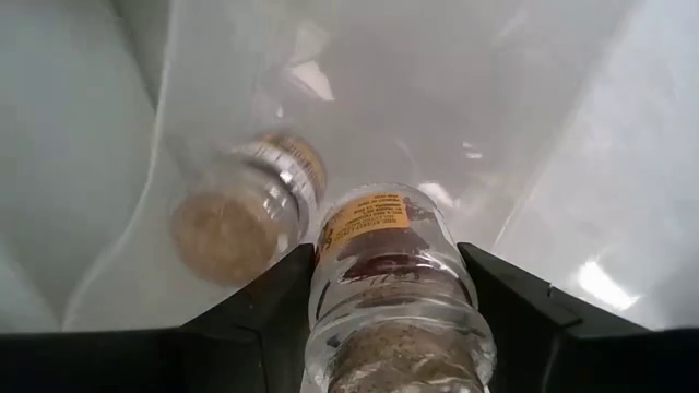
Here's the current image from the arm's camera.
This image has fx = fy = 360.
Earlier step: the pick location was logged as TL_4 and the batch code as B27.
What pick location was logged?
TL_4

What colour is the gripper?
The gripper is black.

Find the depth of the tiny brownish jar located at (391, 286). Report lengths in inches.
2.9

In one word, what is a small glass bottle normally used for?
Storage

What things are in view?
Two small bottles, gripper fingers, a pale container

